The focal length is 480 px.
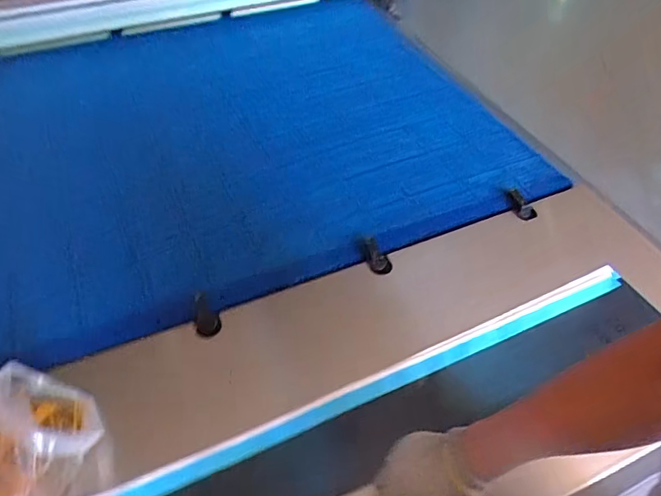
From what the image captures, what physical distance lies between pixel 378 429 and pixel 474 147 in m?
0.756

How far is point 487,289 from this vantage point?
3.129 ft

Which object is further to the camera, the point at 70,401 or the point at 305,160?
the point at 305,160

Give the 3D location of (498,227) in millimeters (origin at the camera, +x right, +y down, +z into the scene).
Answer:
(323, -40, 914)

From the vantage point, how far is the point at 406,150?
1118 mm

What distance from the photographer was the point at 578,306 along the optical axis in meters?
0.762

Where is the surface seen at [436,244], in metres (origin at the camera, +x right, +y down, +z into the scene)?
(0.194, -0.007, 0.876)

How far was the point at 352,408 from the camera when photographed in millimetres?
641

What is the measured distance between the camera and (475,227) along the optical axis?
899mm

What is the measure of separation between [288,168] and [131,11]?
924 millimetres

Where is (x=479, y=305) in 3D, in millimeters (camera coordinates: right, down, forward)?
(300, 115, 957)

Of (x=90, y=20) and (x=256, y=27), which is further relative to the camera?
(x=256, y=27)

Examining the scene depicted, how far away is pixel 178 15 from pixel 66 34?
369 millimetres

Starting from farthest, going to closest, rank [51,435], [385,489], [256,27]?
[256,27] → [51,435] → [385,489]

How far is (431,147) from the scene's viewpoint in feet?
3.613

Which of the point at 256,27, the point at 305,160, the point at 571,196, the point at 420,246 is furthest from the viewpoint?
the point at 256,27

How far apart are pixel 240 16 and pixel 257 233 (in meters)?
1.079

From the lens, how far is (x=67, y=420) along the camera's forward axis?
631 millimetres

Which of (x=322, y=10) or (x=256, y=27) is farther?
(x=322, y=10)

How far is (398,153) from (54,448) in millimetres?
861

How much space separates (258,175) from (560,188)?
24.51 inches

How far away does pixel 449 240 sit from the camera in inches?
34.79

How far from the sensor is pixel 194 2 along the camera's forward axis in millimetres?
1729
